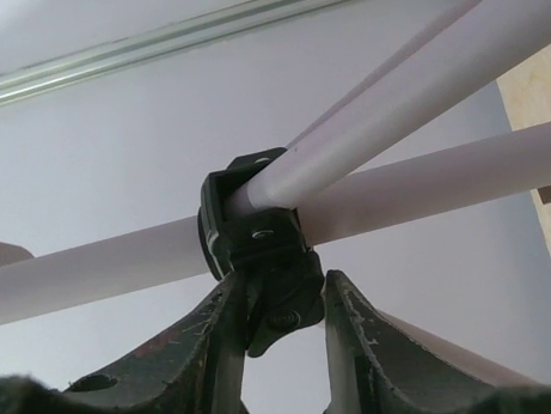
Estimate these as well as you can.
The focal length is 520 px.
Query: I want to know the distance between the gripper fingertips and the black clamp. I need it in millimeters. Just the number.
Result: 17
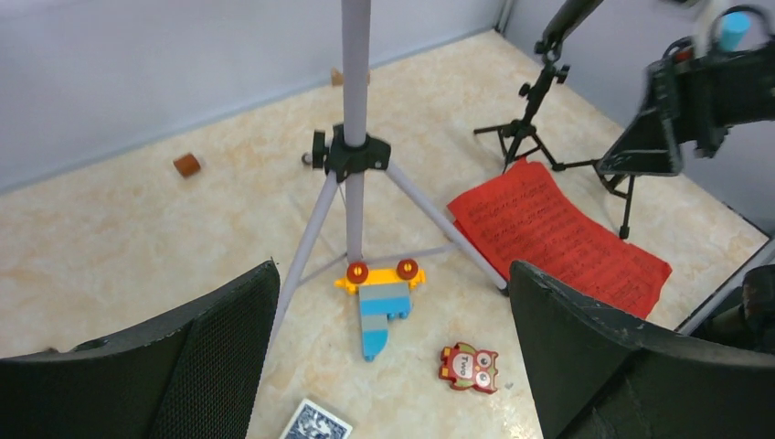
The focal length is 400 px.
Query: I want to know the distance between the gripper fingertips and the black three-armed hub at pixel (345, 160). I need it in millimeters. Just the number.
Result: 209
